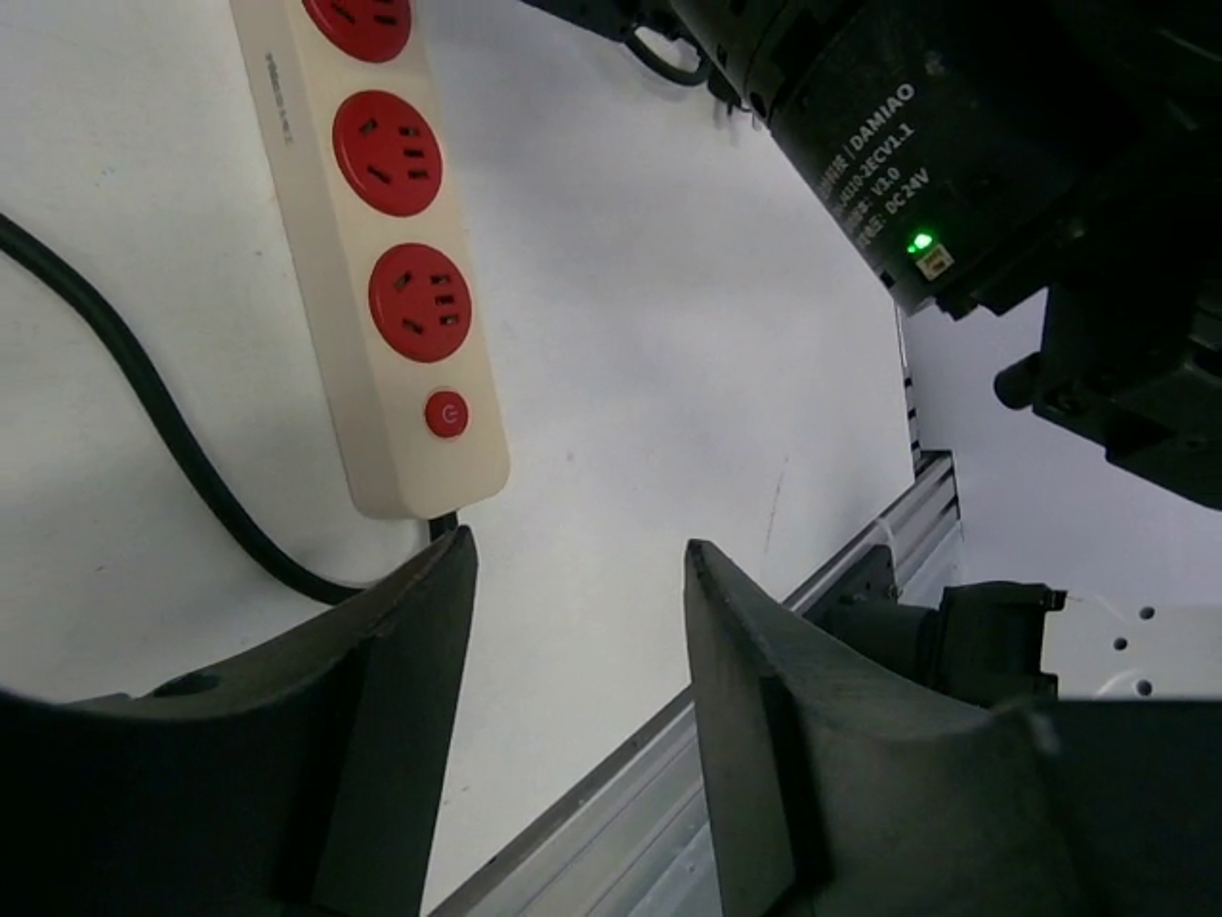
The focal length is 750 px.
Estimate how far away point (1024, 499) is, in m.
0.68
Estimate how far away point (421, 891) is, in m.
0.11
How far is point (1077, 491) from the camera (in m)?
0.65
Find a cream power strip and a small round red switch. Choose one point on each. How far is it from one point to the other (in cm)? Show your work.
Cream power strip: pixel (340, 81), depth ≈ 21.2 cm
Small round red switch: pixel (447, 415), depth ≈ 23.8 cm
Gap in the image plane ≈ 9.8 cm
Depth gap = 23.8 - 21.2 = 2.6 cm
Distance = sqrt(gap in the image plane^2 + depth gap^2) = sqrt(9.8^2 + 2.6^2) = 10.1 cm
